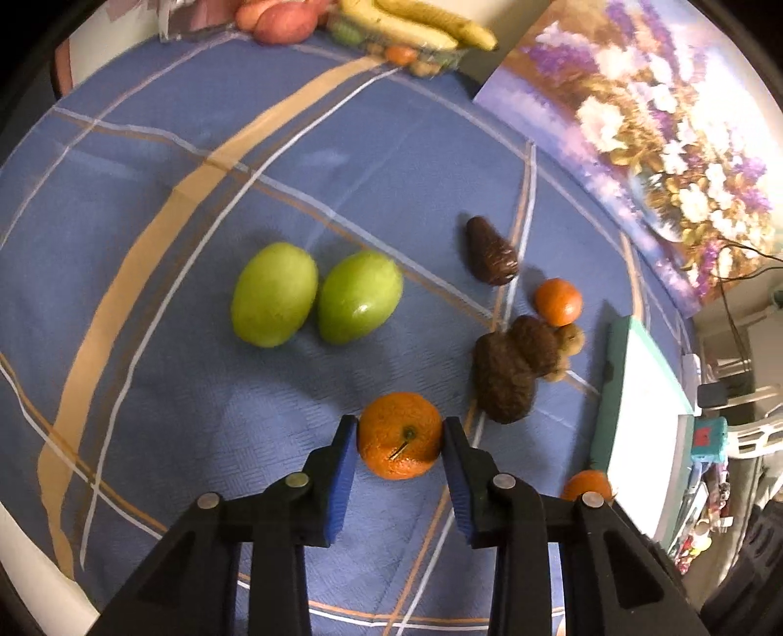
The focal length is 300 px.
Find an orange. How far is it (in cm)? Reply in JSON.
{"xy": [401, 429], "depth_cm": 10.3}
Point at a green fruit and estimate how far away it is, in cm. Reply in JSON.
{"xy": [275, 288], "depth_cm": 12.7}
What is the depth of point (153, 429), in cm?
11.4
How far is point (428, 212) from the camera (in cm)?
20.7
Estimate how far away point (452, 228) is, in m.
0.21
